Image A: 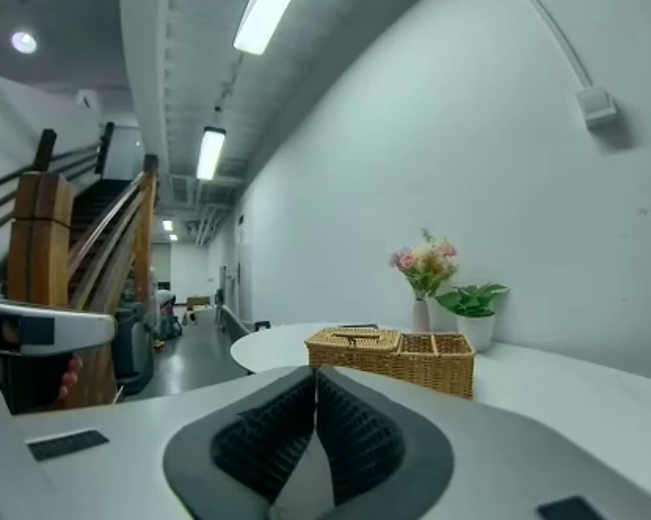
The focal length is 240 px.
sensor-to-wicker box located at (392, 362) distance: 0.40 m
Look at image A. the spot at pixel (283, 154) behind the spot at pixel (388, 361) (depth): 1.71 m
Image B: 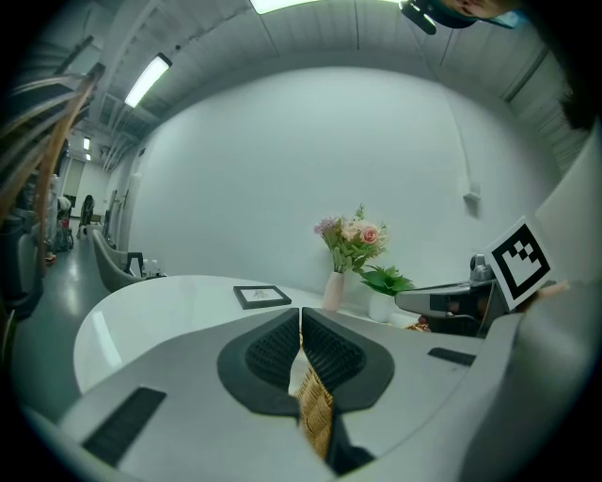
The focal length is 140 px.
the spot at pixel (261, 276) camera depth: 0.64 m
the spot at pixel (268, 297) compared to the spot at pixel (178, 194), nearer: the spot at pixel (268, 297)
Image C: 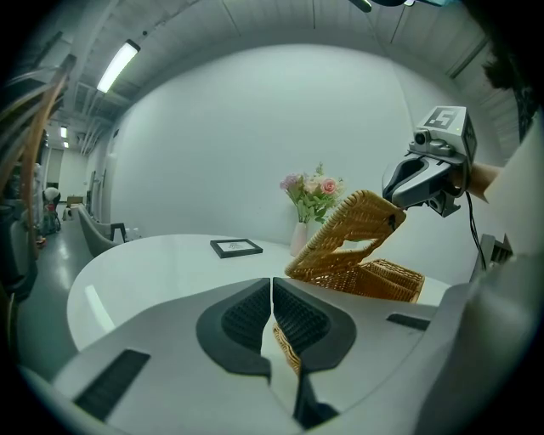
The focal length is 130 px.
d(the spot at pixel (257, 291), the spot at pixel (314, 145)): 0.64 m
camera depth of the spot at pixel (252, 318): 0.07 m
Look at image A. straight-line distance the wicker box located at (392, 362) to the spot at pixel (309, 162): 1.54 m
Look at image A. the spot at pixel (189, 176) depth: 3.23 m
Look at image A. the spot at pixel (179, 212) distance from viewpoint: 4.21 m
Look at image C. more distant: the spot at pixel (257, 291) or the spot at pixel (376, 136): the spot at pixel (376, 136)
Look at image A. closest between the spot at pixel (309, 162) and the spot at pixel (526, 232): the spot at pixel (526, 232)
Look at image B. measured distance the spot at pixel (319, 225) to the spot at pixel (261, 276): 0.38 m
